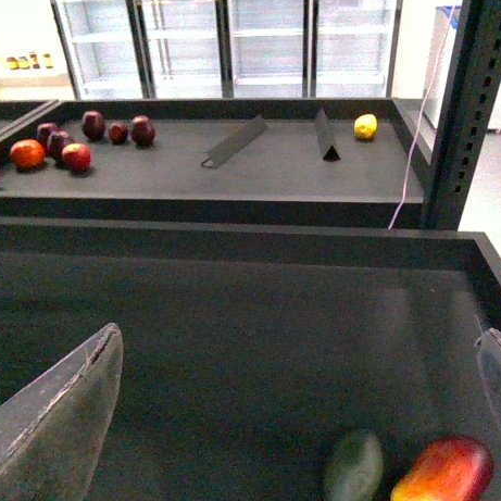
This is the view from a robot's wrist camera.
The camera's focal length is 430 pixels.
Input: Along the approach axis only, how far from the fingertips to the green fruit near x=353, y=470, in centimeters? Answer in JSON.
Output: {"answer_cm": 18.6}
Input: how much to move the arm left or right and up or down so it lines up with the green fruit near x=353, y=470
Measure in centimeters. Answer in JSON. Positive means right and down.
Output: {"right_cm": 8.2, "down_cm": 34.4}
